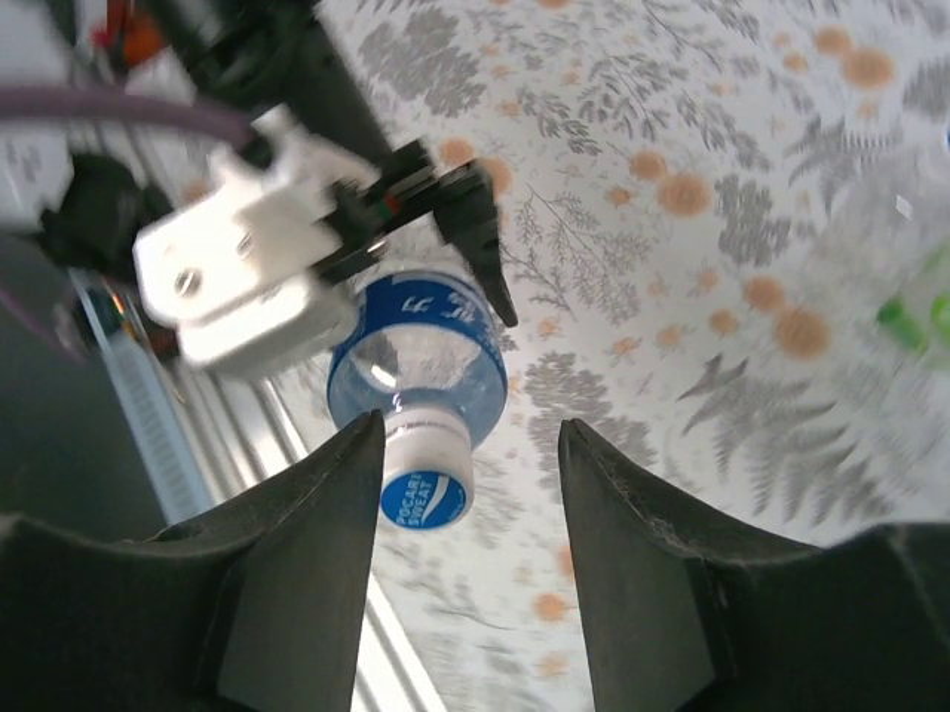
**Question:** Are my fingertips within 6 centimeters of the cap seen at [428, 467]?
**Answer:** Yes.

